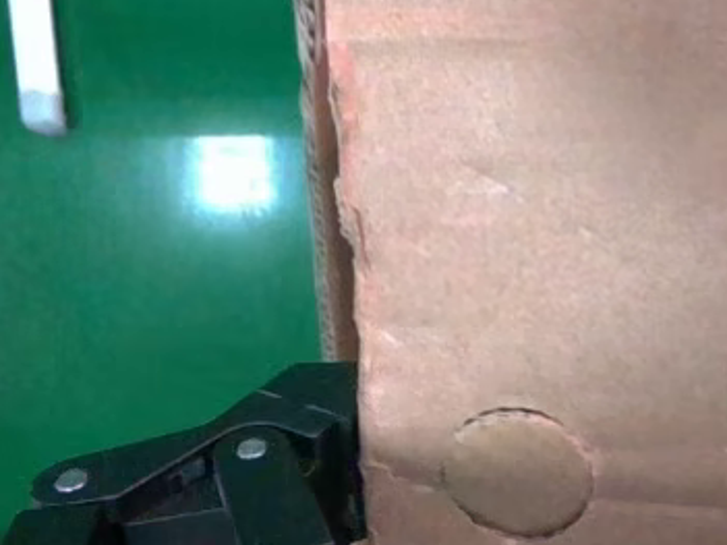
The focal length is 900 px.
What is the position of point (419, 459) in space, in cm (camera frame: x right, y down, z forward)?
(0.8, 2.6, 12.5)

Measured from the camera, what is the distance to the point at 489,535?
12.4 cm

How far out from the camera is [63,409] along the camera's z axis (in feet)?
5.95

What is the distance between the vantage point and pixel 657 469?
116 mm

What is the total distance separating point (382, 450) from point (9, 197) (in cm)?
173.5

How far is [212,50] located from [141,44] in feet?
0.42

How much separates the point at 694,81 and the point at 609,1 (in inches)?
0.55

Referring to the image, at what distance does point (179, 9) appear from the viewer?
1508mm

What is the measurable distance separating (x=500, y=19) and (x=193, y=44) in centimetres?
147.2

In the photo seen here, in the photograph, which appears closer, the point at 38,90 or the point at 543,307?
the point at 543,307

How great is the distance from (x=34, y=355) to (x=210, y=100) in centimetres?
64.3

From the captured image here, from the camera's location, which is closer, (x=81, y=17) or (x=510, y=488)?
(x=510, y=488)

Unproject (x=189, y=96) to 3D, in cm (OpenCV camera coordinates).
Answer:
(-28.0, -28.9, 153.9)

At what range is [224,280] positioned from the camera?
1.60m

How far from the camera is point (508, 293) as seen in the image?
0.383 feet

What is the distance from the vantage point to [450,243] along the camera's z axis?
117 mm

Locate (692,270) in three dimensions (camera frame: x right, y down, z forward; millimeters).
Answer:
(42, 0, 110)

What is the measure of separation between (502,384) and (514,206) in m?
0.02

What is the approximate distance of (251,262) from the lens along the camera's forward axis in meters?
1.57

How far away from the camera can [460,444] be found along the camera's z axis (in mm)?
123

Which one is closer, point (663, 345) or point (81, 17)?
point (663, 345)
